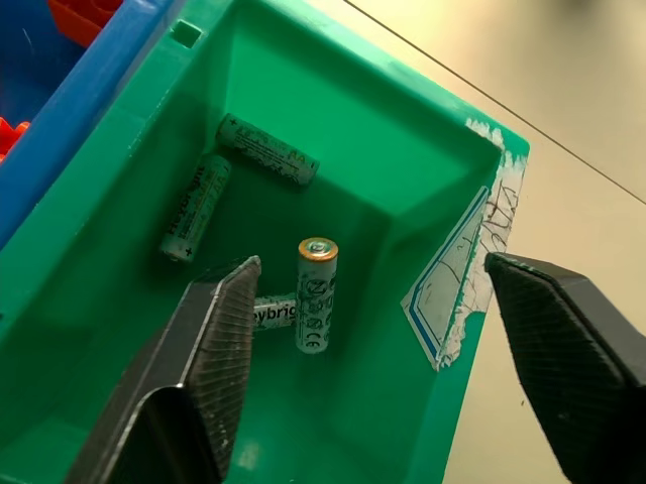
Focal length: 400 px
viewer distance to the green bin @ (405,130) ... 6.1 in.
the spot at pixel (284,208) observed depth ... 7.9 in.
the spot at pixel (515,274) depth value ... 3.4 in.
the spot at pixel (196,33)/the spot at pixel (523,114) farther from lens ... The spot at pixel (523,114).
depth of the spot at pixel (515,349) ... 3.4 in.
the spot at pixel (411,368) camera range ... 5.2 in.
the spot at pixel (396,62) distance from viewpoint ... 5.5 in.
